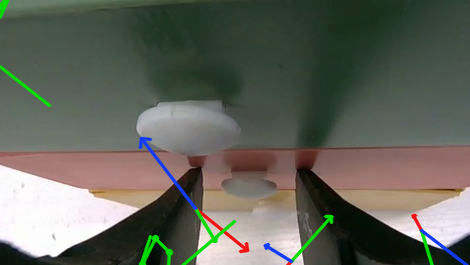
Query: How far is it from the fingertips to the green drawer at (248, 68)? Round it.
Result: I estimate 0.08 m.
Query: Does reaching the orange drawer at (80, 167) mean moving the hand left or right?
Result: Left, that's it.
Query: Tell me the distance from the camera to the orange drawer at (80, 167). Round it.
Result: I'd say 0.14 m.
